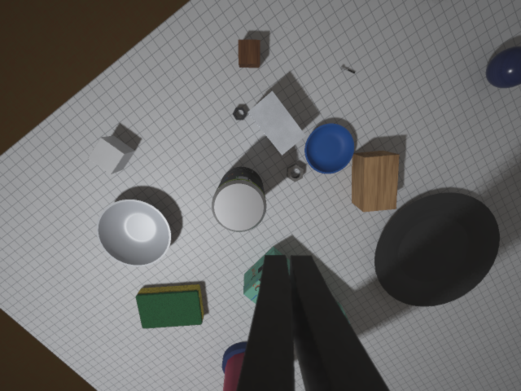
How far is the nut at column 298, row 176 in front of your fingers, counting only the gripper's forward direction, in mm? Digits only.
351
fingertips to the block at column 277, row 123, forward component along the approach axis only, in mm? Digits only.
302
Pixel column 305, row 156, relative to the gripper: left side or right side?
right
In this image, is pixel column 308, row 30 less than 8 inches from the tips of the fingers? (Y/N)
N
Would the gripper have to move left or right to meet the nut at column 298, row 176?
right
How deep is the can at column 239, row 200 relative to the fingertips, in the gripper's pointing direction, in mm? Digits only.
245
